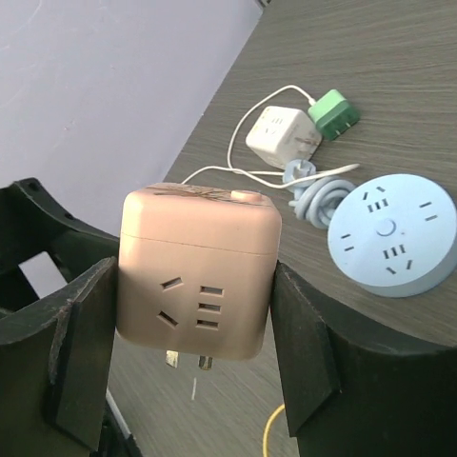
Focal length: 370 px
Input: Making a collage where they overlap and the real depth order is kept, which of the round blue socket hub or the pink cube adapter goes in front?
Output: The pink cube adapter
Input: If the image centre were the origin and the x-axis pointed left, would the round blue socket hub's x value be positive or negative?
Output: Negative
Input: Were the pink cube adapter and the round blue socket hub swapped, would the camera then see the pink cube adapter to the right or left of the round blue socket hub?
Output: Right
